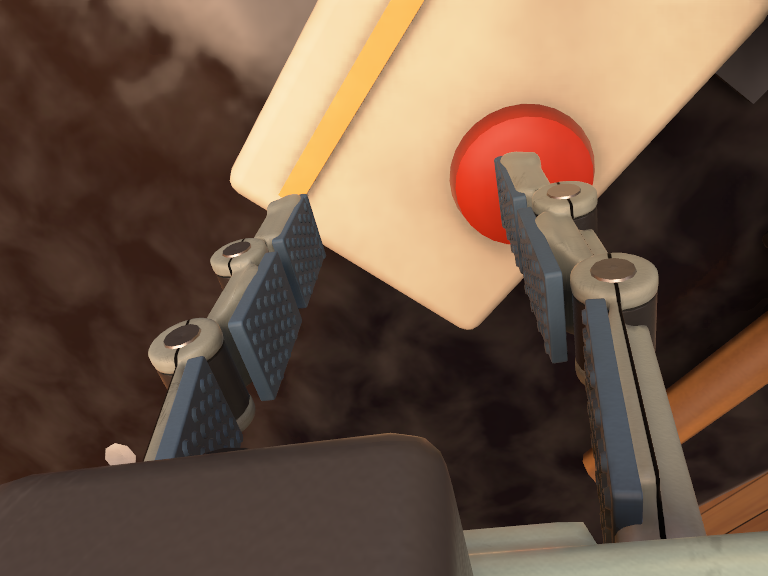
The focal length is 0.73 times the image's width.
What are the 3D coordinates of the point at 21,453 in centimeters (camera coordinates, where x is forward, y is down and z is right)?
(45.8, 13.4, -29.3)

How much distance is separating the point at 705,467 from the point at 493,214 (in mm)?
281

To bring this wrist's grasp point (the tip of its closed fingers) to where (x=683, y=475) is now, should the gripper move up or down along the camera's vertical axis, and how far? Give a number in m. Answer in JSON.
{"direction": "down", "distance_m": 0.041}

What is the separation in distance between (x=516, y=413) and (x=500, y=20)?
256 millimetres

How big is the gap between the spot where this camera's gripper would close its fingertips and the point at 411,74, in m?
0.083

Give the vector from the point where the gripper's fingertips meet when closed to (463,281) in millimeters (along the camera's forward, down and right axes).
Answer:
(93, 13, 31)

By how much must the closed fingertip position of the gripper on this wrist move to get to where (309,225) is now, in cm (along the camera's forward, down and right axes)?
(1.5, -0.5, -3.1)

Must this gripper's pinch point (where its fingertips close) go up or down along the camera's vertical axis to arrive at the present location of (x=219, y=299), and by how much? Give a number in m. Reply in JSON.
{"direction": "down", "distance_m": 0.018}

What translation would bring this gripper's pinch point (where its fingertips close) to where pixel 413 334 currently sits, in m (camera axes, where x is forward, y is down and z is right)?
(0.185, 0.045, 0.013)

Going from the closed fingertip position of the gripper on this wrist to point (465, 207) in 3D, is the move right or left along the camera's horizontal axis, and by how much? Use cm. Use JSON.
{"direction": "right", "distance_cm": 2.8}

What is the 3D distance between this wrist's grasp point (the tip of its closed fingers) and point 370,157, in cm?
7.8

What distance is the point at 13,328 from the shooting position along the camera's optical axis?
15.32 inches

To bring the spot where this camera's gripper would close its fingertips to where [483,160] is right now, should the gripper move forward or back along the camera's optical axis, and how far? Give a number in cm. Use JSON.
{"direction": "forward", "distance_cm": 4.8}

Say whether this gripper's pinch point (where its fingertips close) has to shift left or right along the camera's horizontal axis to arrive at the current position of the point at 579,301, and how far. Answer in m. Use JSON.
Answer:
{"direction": "right", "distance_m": 0.032}

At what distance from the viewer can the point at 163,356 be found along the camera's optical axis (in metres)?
0.119

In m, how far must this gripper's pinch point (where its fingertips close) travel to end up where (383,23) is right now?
0.089

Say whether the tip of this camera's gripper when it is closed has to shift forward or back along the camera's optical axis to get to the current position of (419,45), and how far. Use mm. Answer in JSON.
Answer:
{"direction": "forward", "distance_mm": 42}

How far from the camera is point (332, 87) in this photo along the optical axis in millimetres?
225

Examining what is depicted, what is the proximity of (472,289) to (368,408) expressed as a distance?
160 millimetres

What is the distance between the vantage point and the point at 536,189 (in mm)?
150
